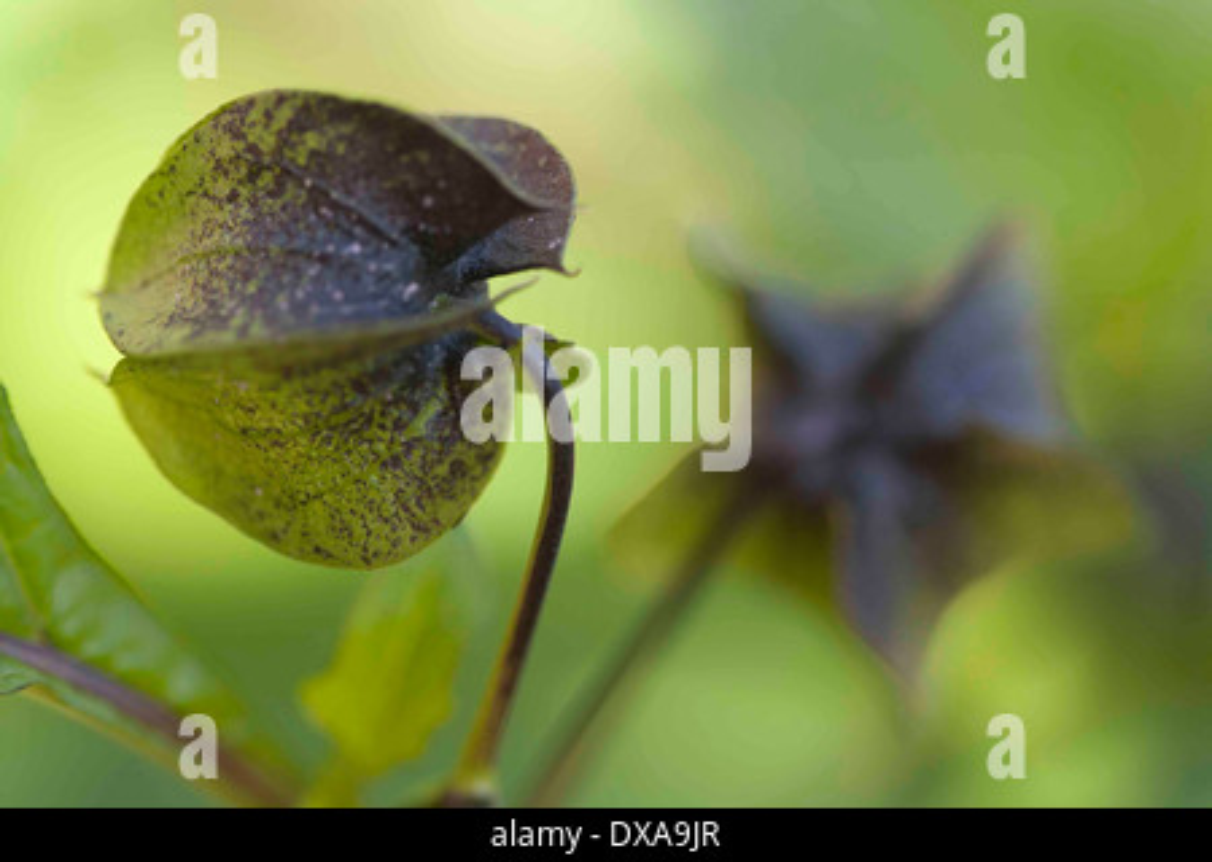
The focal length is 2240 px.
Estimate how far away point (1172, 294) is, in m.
0.223
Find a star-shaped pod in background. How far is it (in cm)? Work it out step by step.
Pixel: (890, 451)
Endpoints: (620, 521), (1062, 413)
Apparent size = sqrt((1062 - 620)**2 + (521 - 413)**2) = 455 px
Real size ~ 3.5 cm
Depth = focal length * real size / apparent size = 2240 * 3.5 / 455 = 17.2 cm
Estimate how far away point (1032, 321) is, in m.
0.178
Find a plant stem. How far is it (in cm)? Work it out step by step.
Pixel: (534, 577)
Endpoints: (486, 804), (545, 351)
Apparent size = sqrt((545 - 486)**2 + (804 - 351)**2) = 457 px
Real size ~ 2.7 cm
Depth = focal length * real size / apparent size = 2240 * 2.7 / 457 = 13.2 cm
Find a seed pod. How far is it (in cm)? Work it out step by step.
Pixel: (327, 313)
Endpoints: (241, 529), (402, 114)
Apparent size = sqrt((402 - 241)**2 + (529 - 114)**2) = 445 px
Real size ~ 2.4 cm
Depth = focal length * real size / apparent size = 2240 * 2.4 / 445 = 12.1 cm
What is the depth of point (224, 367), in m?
0.117
